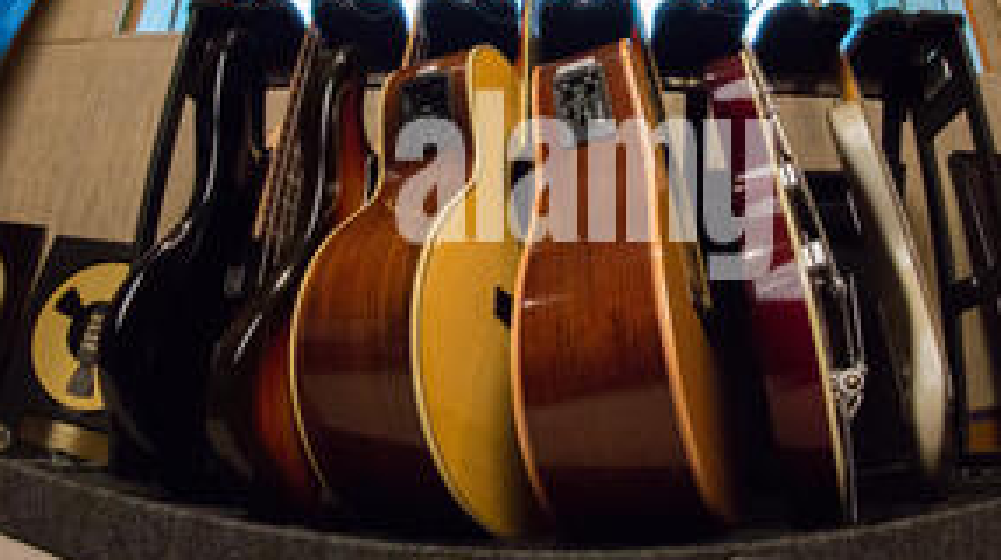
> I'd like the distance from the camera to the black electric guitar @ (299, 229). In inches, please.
approx. 33.7 inches
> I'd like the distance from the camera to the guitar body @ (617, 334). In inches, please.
approx. 26.2 inches
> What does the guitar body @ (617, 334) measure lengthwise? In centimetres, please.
approx. 53.7 centimetres
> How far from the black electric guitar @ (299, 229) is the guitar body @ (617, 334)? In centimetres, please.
approx. 49.8 centimetres
